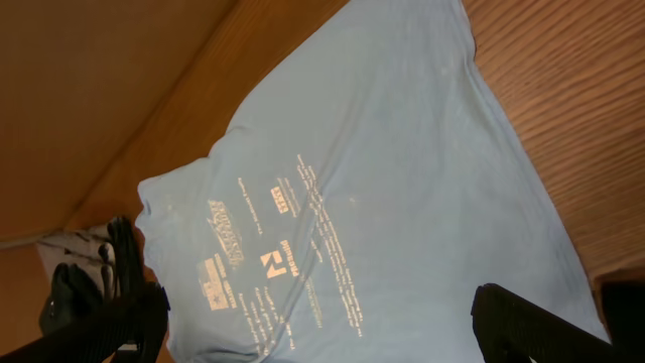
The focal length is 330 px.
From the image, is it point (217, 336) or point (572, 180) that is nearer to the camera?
point (572, 180)

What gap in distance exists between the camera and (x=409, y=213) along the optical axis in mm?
390

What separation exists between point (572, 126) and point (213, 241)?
1.753 ft

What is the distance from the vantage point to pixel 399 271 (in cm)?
40.1

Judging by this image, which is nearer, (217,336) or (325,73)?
(325,73)

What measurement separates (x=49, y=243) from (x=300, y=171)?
645 millimetres

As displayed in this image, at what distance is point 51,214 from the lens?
2.693 feet

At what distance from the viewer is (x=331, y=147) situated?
1.451 feet

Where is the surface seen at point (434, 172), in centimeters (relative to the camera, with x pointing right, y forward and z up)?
(13.1, 37.2, 0.8)

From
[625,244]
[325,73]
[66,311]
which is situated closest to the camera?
[625,244]

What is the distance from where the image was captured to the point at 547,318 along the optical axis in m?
0.068

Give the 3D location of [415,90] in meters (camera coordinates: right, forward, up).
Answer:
(0.111, 0.377, 0.104)

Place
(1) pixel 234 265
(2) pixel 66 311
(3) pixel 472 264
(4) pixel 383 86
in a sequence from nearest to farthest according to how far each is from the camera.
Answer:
1. (3) pixel 472 264
2. (4) pixel 383 86
3. (1) pixel 234 265
4. (2) pixel 66 311

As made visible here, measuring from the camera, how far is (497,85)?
0.333 metres

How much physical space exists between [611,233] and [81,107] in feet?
2.395

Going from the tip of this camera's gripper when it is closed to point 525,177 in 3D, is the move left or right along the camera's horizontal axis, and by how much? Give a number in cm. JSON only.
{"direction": "right", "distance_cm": 20.6}

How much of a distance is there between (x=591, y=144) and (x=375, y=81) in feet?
0.747

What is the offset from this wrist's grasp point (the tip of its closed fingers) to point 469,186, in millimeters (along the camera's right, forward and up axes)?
(162, 258, 29)

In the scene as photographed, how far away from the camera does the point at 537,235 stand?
32.2cm

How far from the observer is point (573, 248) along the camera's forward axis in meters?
0.307

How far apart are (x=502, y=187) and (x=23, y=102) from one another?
2.129 feet

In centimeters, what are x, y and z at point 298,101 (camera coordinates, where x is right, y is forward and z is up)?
(-3.0, 46.5, 11.2)

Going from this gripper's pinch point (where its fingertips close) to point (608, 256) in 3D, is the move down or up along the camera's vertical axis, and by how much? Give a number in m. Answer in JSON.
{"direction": "down", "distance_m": 0.035}

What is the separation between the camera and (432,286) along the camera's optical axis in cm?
38.0

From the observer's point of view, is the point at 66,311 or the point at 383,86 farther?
the point at 66,311

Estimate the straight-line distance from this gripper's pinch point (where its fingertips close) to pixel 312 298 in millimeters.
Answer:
402

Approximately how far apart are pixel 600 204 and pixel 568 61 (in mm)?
135
